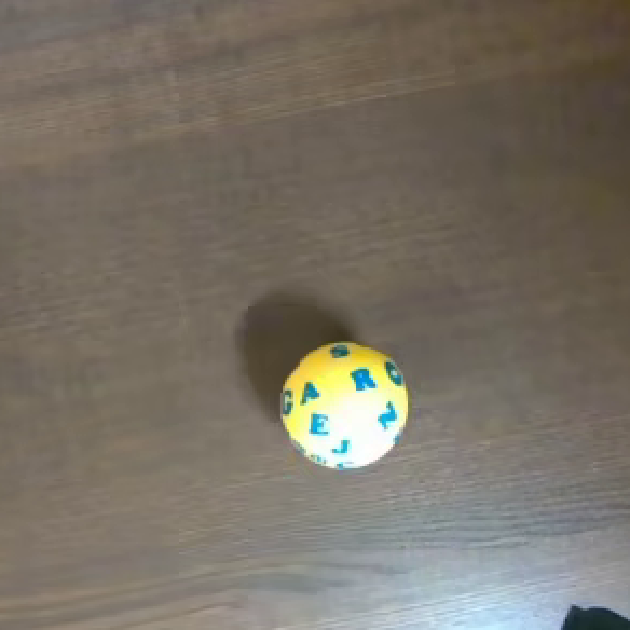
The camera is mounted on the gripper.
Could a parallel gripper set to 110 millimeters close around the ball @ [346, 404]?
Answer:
yes
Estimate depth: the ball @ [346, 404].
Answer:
342 millimeters
